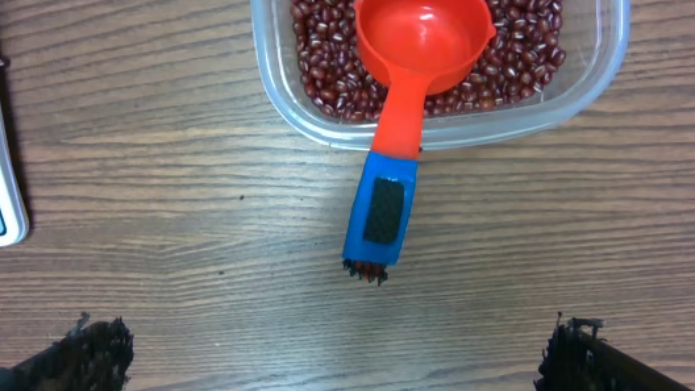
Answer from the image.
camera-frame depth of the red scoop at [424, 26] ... 225 millimeters
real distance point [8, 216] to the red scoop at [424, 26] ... 274 millimeters
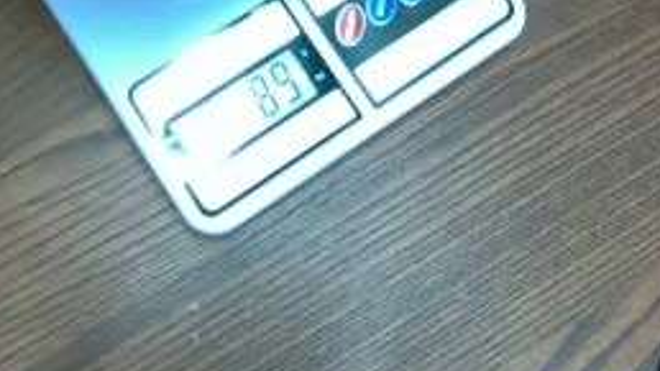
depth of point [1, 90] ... 314 millimeters
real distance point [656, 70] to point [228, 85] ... 171 millimeters
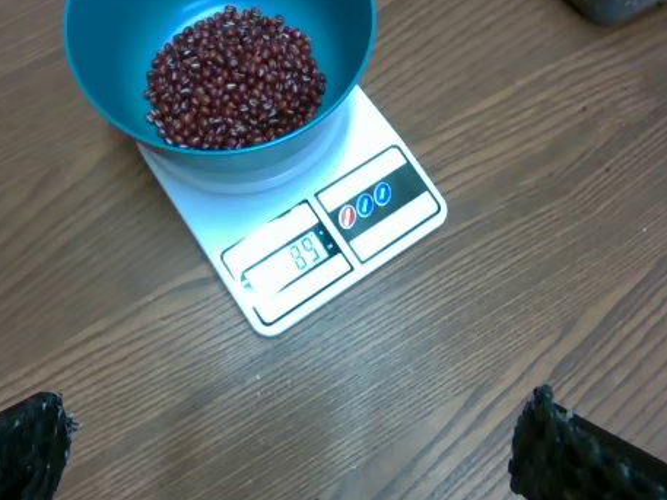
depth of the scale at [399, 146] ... 329 millimeters
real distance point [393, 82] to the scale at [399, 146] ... 69 millimeters
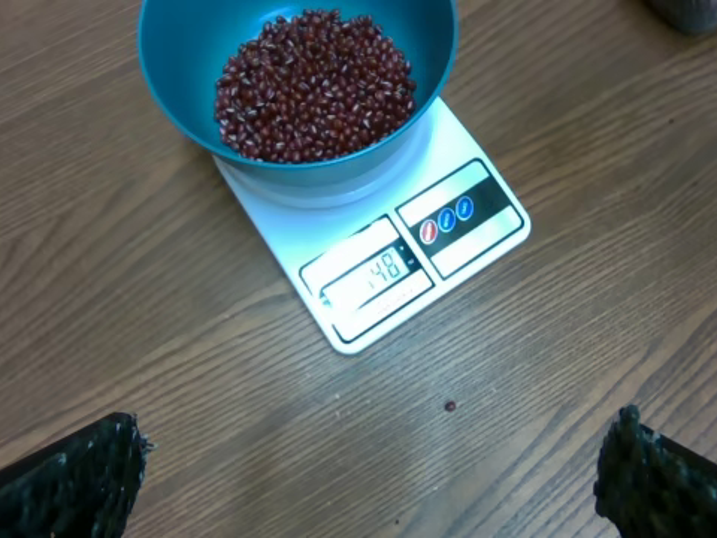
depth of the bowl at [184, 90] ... 280 millimeters
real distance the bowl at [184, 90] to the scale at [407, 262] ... 164 millimeters
